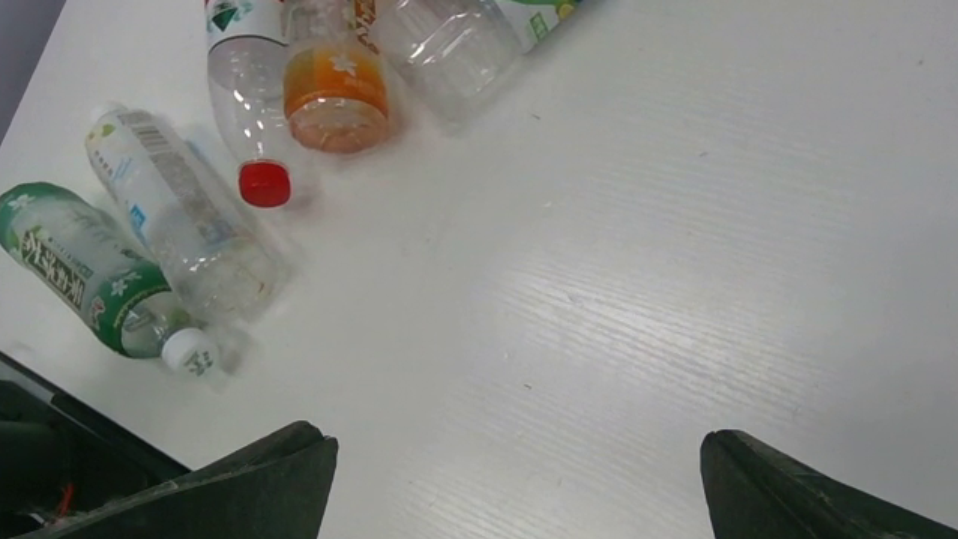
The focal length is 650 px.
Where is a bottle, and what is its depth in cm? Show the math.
Pixel: (59, 236)
Edge pixels: (77, 312), (136, 250)
Apparent size = √((136 - 77)² + (312 - 250)²) = 86 px
Actual size ≈ 5.5 cm
Distance from the camera = focal length · actual size / apparent size = 650 · 5.5 / 86 = 41.6 cm
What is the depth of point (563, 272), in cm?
38.0
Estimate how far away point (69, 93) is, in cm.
57.0
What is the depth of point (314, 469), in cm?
13.8
